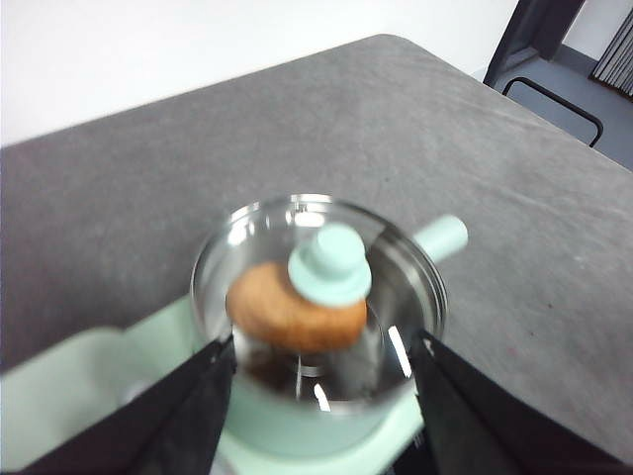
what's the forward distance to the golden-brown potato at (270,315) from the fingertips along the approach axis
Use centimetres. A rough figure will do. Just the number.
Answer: 13
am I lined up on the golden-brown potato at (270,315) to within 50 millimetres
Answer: No.
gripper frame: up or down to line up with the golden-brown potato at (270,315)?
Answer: down
